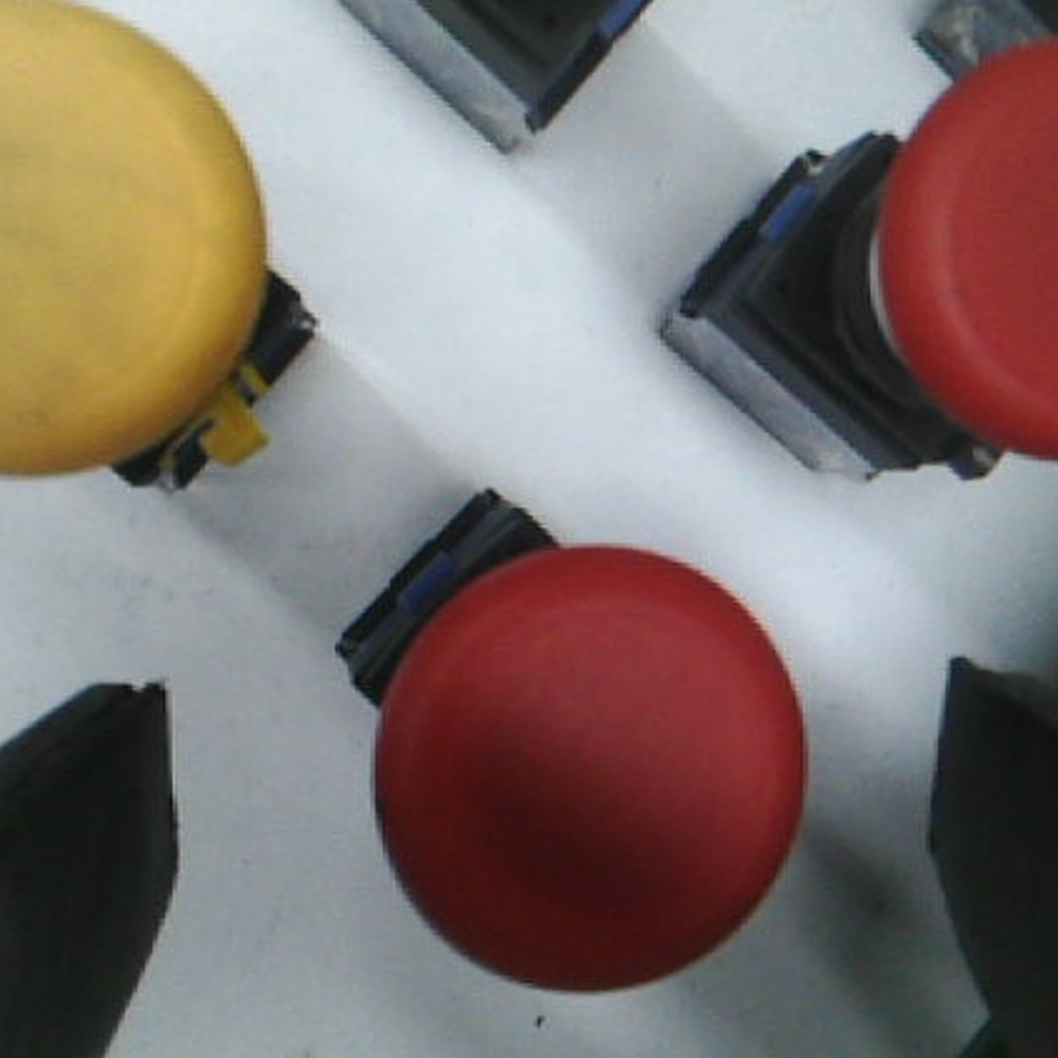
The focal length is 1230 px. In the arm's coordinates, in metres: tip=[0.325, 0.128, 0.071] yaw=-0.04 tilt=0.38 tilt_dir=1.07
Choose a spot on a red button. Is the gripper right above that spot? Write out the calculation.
Red button: pixel (589, 756)
Where the gripper would land: (550, 832)
Error right in the picture ≈ 0.001 m
Error up in the picture ≈ 0.009 m
Picture right, in the arm's axes = (cos(yaw), sin(yaw)) = (cos(-0.04), sin(-0.04)) = (0.999, -0.040)
Picture up, in the arm's axes = (-sin(yaw), cos(yaw)) = (0.040, 0.999)
Move = error right × picture right + error up × picture up = 0.001 × (0.999, -0.040) + 0.009 × (0.040, 0.999) = (0.001, 0.009) m
Goal = tip + move = (0.325, 0.128) + (0.001, 0.009) = (0.326, 0.137) m
Distance to move = √(0.001² + 0.009²) = 0.009 m
Lined up (within 0.02 m)? 0.009 < 0.02, so yes
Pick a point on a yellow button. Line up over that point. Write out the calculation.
Yellow button: pixel (16, 218)
Where the gripper would land: (550, 832)
Error right in the picture ≈ -0.047 m
Error up in the picture ≈ 0.052 m
Picture right, in the arm's axes = (cos(yaw), sin(yaw)) = (cos(-0.04), sin(-0.04)) = (0.999, -0.040)
Picture up, in the arm's axes = (-sin(yaw), cos(yaw)) = (0.040, 0.999)
Move = error right × picture right + error up × picture up = -0.047 × (0.999, -0.040) + 0.052 × (0.040, 0.999) = (-0.045, 0.054) m
Goal = tip + move = (0.325, 0.128) + (-0.045, 0.054) = (0.280, 0.182) m
Distance to move = √((-0.045)² + 0.054²) = 0.070 m
Already lined up (within 0.02 m)? 0.070 ≥ 0.02, so no
